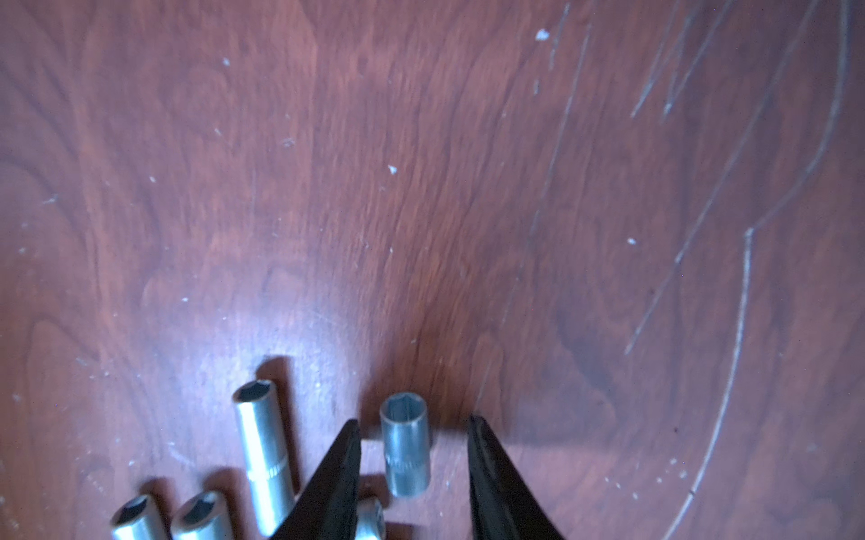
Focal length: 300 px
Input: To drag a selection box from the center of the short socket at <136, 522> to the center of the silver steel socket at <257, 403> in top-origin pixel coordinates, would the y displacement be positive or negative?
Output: negative
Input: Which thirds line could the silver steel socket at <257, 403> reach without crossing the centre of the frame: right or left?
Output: left
